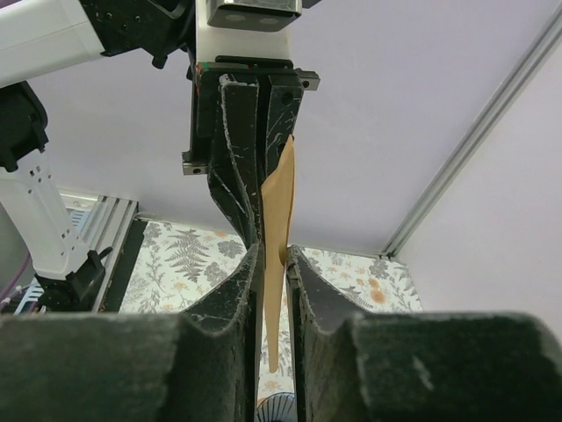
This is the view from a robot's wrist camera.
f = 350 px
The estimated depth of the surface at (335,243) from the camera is 1.009 metres.
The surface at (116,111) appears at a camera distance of 0.700 metres.
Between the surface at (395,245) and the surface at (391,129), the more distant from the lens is the surface at (395,245).
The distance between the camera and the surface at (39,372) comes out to 0.031 metres.
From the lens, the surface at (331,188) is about 0.870 metres away.
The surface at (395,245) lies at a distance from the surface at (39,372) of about 1.043 metres.
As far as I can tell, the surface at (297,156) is 0.801 metres from the camera.
